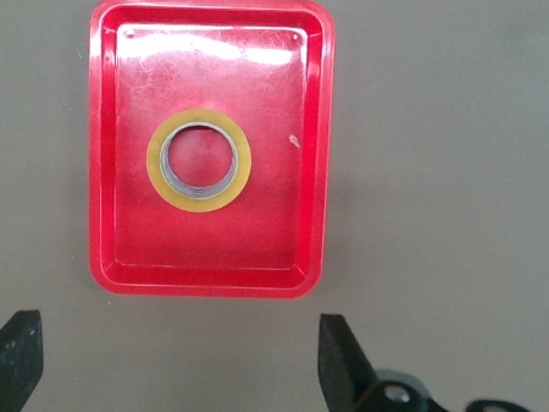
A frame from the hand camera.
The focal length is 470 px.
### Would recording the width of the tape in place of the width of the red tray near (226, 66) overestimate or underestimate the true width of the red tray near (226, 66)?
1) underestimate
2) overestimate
1

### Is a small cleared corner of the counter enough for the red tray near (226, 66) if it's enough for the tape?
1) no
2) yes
1

